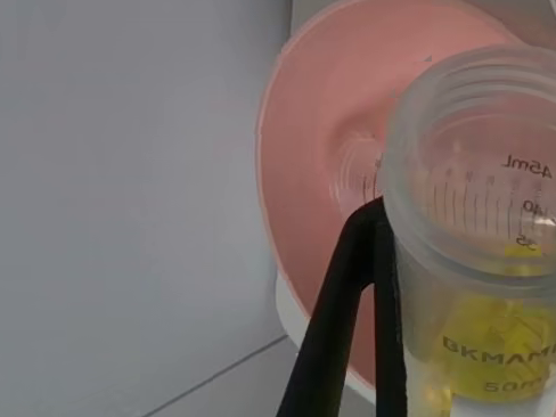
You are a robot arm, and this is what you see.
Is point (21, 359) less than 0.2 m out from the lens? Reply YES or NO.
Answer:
NO
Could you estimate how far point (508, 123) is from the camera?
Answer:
0.108 m or so.
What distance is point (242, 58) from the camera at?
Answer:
I'd estimate 0.345 m.
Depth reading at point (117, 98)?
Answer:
Close to 0.311 m.
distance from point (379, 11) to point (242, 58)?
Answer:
I get 0.126 m.
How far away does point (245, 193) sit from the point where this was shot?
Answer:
Depth: 0.385 m.
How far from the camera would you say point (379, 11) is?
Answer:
Somewhere near 0.228 m.
